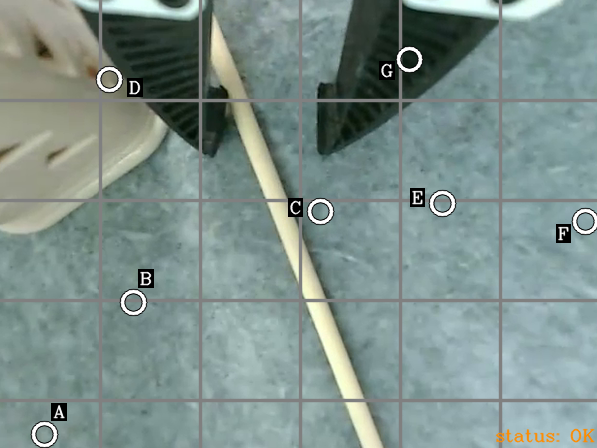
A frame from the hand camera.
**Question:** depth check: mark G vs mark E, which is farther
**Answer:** Mark E is the more distant one.

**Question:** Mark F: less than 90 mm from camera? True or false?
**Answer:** false

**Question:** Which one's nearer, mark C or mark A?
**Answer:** Going with mark C.

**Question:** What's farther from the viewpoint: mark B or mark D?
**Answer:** I think mark B.

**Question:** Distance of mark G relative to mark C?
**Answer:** Roughly 49 mm.

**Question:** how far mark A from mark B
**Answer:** Close to 58 mm.

